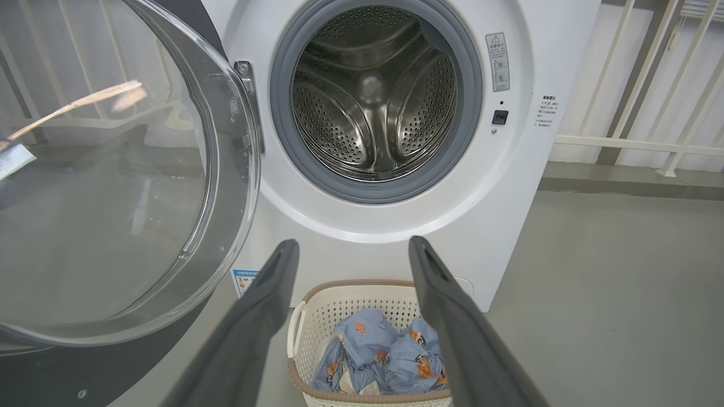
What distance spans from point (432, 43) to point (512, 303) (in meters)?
0.612

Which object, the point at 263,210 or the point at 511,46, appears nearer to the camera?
the point at 511,46

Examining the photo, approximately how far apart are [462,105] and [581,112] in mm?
1227

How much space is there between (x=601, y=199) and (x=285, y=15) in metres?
1.436

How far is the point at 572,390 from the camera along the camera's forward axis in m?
0.485

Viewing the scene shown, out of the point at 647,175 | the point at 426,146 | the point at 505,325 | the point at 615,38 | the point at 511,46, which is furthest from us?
the point at 647,175

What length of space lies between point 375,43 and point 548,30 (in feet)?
0.752

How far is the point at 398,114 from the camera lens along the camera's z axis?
1.489 ft

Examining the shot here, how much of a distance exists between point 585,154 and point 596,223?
59.8 centimetres

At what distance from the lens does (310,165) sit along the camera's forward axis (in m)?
0.467

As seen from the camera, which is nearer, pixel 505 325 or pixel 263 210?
pixel 263 210

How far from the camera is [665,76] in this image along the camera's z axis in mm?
1196

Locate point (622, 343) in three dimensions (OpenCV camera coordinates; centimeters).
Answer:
(56.8, 31.5, 57.2)

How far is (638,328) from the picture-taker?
60.6 centimetres

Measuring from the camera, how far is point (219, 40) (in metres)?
0.323

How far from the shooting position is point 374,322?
513 mm

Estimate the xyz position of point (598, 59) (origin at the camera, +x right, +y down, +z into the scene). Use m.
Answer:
(1.020, -0.601, 1.138)

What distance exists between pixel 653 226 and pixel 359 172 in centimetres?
122.4

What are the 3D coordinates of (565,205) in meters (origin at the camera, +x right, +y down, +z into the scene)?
(0.842, 0.027, 1.124)

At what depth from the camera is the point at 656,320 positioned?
626 millimetres

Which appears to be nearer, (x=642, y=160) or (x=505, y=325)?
(x=505, y=325)

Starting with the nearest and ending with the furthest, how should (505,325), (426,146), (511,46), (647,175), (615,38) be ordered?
(511,46), (426,146), (505,325), (615,38), (647,175)

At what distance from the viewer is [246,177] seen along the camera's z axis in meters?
0.306
